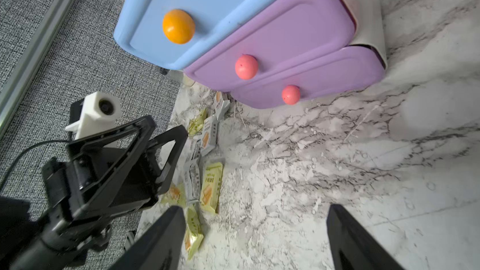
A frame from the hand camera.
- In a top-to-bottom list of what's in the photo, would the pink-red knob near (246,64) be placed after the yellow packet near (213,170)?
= no
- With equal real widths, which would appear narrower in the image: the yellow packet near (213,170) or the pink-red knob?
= the yellow packet
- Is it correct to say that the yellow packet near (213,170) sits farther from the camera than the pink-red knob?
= yes
